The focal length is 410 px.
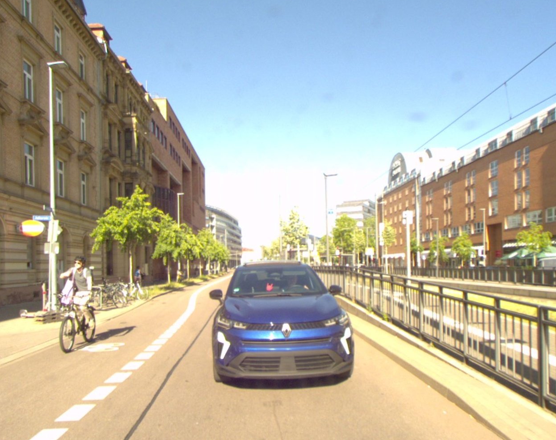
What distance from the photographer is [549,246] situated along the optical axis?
4208 cm

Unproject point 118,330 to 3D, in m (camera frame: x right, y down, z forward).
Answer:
(-4.47, 3.08, 10.78)

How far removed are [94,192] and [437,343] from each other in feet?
79.9

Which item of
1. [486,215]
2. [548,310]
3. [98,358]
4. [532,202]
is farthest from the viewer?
[486,215]

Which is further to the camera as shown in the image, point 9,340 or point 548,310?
point 548,310

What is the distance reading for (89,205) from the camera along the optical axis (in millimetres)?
24877

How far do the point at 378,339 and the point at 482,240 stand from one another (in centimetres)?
6324

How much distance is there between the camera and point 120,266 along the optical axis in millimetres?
29222

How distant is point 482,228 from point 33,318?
65.3 metres

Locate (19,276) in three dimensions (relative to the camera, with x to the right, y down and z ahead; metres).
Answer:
(-11.31, 2.47, 16.89)

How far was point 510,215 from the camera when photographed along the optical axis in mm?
57954

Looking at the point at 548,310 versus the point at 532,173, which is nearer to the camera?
the point at 548,310

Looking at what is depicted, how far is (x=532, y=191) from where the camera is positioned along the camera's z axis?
53400mm

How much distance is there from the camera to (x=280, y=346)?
430 centimetres

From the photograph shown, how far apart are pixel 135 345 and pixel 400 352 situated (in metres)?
5.48

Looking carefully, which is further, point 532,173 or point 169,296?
point 532,173

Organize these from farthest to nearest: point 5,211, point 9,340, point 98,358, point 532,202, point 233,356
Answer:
point 532,202, point 5,211, point 9,340, point 98,358, point 233,356

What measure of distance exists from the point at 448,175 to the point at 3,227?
73.3 meters

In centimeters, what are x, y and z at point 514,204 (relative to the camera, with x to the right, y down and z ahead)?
(3106, -171, 5691)

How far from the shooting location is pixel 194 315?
44.8ft

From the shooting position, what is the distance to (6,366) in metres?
6.62

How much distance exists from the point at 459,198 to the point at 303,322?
242ft

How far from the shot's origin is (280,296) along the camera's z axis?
7635mm
